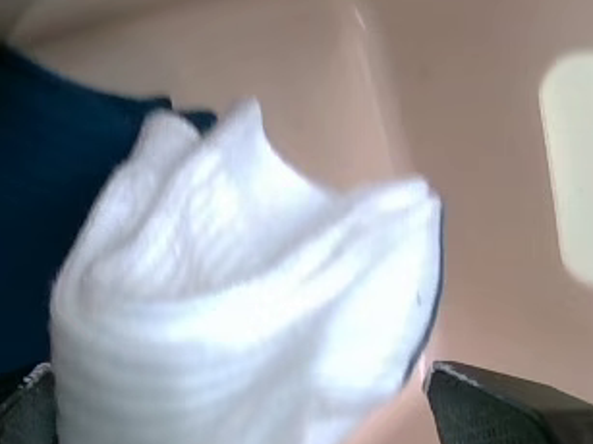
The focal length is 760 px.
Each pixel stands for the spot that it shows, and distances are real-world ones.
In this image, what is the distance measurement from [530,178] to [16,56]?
16.7 cm

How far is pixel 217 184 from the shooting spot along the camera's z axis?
0.131 m

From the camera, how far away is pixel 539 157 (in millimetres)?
249

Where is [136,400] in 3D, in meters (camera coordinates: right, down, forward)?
(-0.020, 0.023, 0.093)

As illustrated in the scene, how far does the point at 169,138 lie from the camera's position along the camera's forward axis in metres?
0.137

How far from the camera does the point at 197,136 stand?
5.66 inches

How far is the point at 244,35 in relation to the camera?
223mm

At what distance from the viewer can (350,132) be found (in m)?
0.258

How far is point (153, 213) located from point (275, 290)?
0.023 meters

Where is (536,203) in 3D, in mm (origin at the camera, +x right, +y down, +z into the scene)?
(75, -5, 253)

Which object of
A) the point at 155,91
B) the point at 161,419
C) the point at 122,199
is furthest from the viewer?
the point at 155,91

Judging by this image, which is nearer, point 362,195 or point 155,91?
point 362,195

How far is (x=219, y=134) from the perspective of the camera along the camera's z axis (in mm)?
139

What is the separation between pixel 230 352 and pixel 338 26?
0.171m

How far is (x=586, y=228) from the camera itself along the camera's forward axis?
0.812 feet

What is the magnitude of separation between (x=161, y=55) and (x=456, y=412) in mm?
138

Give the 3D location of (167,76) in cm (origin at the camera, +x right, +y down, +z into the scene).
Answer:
(-3.5, -3.9, 20.5)

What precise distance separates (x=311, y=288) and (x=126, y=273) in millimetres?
30

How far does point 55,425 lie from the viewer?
93 mm

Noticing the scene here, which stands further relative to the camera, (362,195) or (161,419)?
(362,195)

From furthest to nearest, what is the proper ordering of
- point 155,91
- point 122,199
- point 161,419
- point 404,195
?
point 155,91, point 404,195, point 122,199, point 161,419
